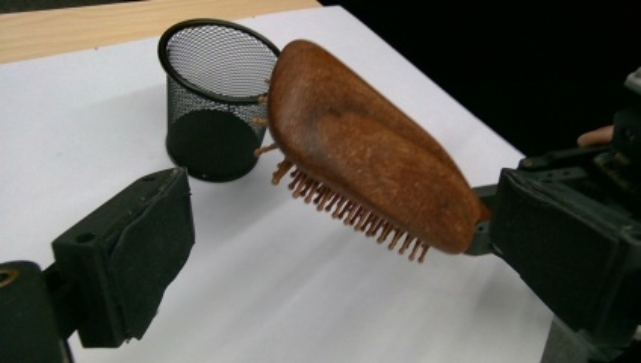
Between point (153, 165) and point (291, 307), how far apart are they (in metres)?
0.16

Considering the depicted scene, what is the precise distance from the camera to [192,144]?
25.3 cm

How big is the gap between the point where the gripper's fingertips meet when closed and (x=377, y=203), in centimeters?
2.9

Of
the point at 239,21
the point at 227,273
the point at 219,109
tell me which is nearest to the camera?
the point at 219,109

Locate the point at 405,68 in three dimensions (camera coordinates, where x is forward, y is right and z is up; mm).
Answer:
(516, 134, 178)

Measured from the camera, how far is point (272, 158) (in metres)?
0.32

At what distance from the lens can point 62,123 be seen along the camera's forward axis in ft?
0.88

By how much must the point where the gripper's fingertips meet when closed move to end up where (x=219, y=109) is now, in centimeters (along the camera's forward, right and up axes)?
(10.6, -7.7, 5.0)

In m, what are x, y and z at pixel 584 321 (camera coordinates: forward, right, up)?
(0.067, 0.055, -0.029)

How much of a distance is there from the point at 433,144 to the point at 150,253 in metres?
0.15

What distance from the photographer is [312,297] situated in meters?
0.26

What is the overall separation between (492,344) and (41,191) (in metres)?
0.38

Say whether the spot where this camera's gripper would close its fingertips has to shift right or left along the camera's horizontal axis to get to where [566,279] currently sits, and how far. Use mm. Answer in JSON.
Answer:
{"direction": "right", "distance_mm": 44}

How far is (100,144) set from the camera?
0.27 m

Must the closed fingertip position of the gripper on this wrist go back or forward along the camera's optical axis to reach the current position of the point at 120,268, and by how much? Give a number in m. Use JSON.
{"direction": "back", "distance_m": 0.048}

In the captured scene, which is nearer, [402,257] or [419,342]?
[419,342]

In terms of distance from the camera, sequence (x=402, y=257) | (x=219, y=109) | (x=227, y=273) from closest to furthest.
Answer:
(x=219, y=109) < (x=227, y=273) < (x=402, y=257)

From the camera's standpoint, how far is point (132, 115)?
294 mm

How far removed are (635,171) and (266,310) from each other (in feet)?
0.82

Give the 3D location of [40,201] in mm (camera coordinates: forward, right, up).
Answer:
(228, -197, -14)

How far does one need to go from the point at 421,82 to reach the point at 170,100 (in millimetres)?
391

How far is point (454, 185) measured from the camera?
16.9 centimetres

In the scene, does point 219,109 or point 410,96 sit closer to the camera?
point 219,109

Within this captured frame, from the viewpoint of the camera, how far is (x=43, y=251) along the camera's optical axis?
0.694ft

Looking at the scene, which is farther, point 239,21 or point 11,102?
point 239,21

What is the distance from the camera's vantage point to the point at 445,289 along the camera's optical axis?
302mm

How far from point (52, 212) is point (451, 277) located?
0.33 m
